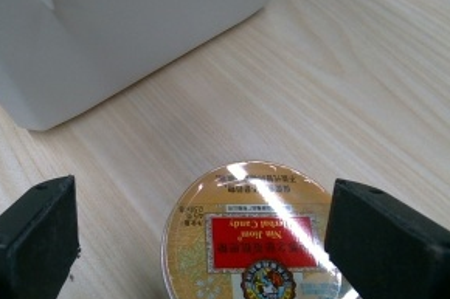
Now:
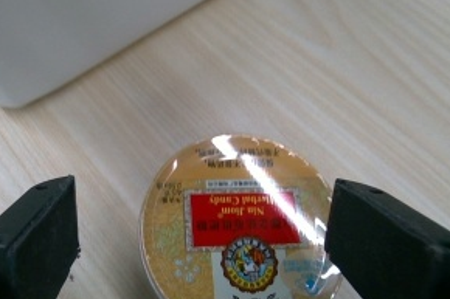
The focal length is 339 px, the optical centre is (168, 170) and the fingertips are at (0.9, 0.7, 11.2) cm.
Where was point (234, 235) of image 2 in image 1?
[253, 257]
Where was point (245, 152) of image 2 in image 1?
[264, 178]
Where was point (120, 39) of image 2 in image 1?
[142, 68]
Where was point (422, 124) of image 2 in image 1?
[433, 151]
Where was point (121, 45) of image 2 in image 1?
[143, 74]
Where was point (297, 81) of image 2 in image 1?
[311, 109]
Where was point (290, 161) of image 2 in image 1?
[307, 188]
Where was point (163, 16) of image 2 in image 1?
[183, 47]
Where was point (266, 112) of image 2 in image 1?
[281, 139]
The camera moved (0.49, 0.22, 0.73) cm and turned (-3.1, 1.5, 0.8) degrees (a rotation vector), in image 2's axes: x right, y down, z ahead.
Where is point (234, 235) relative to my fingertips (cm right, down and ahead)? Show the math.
Match in image 1: (253, 257)
Lens distortion: small
With the camera's turn undone = (253, 257) rotated by (3.1, -1.5, -0.8) degrees = (244, 236)
Disparity in x = 244 − 234 = 10 px
Pixels from centre = 244 − 168 = 76 px
Depth = (focal length × move right − pixels from centre × move ahead) ÷ disparity = (339 × 0.49 − 76 × 0.73) ÷ 10 = (166.11 − 55.48) ÷ 10 = 110.63 ÷ 10 = 11.1 cm
Right of the camera = (x − centre x) × depth ÷ focal length = (234 − 168) × 11.1 ÷ 339 = 2.2 cm
Down from the camera = (y − centre y) × depth ÷ focal length = (235 − 170) × 11.1 ÷ 339 = 2.1 cm
Offset = (right, down, depth) − fingertips = (2.2, 2.1, 11.1) − (0.9, 0.7, 11.2) = (1.3, 1.4, -0.1) cm
Between the fingers? maybe
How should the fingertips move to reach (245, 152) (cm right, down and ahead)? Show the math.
Match in image 1: (264, 178)
Lens distortion: small
With the camera's turn undone = (264, 178) rotated by (3.1, -1.5, -0.8) degrees = (254, 158)
Disparity in x = 254 − 245 = 9 px, too small to triangulate
Estimated depth ≈ 12.2 cm
Right of the camera = (x − centre x) × depth ÷ focal length = (245 − 168) × 12.2 ÷ 339 = 2.8 cm
Down from the camera = (y − centre y) × depth ÷ focal length = (152 − 170) × 12.2 ÷ 339 = -0.6 cm
Offset = (right, down, depth) − fingertips = (2.8, -0.6, 12.2) − (0.9, 0.7, 11.2) = (1.9, -1.3, 1.0) cm
Between the fingers? maybe
